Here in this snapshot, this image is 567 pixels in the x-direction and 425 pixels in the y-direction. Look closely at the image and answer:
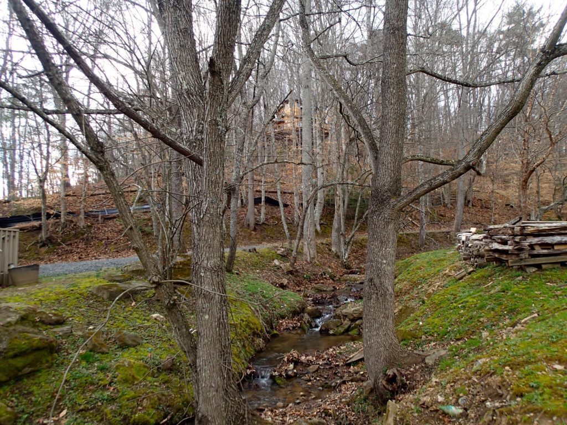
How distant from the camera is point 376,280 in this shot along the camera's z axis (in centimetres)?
460

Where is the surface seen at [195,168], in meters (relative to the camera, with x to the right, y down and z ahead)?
(-0.96, -0.48, 3.38)

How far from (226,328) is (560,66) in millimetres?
17399

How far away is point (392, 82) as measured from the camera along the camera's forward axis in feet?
15.3

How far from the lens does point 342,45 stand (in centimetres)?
1270

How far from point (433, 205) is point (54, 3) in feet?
101

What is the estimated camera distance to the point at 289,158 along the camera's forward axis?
19141 millimetres

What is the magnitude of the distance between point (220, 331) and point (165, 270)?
2.98ft

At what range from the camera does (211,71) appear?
3.12 meters

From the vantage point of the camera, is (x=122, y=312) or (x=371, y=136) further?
(x=122, y=312)

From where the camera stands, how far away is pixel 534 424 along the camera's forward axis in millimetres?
2730

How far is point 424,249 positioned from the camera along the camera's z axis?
19250 mm

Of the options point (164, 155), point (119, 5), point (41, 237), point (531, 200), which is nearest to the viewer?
point (119, 5)

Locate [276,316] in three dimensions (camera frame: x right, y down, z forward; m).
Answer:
(-0.21, 2.93, 8.73)

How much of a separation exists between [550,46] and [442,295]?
510 cm

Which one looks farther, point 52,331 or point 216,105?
point 52,331

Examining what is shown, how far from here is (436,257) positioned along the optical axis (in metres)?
11.6

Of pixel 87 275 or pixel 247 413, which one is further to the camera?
pixel 87 275

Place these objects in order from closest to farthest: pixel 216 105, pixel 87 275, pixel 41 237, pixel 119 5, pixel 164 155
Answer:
1. pixel 216 105
2. pixel 119 5
3. pixel 164 155
4. pixel 87 275
5. pixel 41 237

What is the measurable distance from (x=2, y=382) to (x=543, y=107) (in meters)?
13.6

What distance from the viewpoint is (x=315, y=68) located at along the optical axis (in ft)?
17.2

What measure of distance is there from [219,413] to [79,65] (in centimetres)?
363

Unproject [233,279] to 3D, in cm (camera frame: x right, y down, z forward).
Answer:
(-153, 205, 950)
